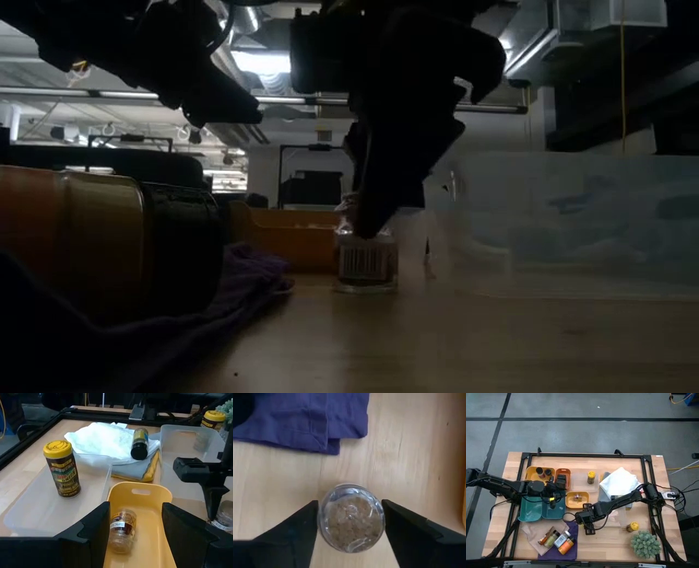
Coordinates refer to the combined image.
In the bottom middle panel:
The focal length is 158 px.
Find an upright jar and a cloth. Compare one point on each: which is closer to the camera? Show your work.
Upright jar: at (350, 518), depth ≈ 9.0 cm
Cloth: at (286, 417), depth ≈ 12.9 cm
Depths: 9.0 < 12.9
Answer: upright jar
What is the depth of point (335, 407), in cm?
12.4
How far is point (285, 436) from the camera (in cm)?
13.1
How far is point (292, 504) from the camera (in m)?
0.146
